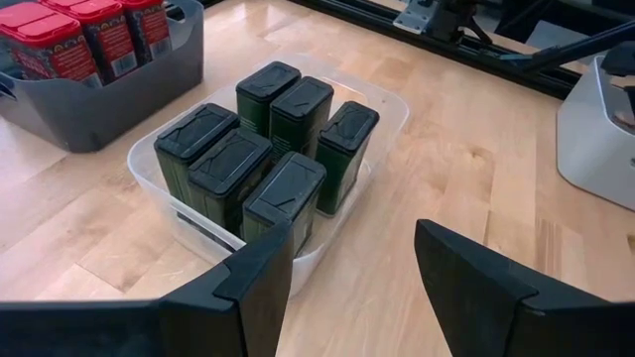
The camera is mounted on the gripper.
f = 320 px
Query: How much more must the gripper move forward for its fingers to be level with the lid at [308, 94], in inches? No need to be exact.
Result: approximately 7 inches
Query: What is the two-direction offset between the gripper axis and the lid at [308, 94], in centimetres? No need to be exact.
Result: 2 centimetres to the left; 3 centimetres up
